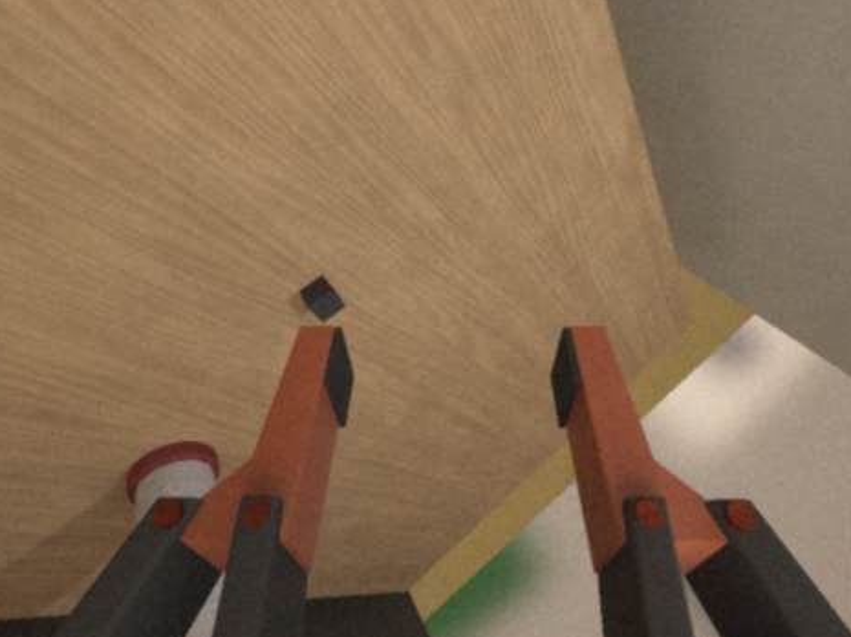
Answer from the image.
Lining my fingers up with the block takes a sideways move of 12.7 centimeters left.
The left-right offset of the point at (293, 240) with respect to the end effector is 14.8 centimeters left.
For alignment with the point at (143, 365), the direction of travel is left.
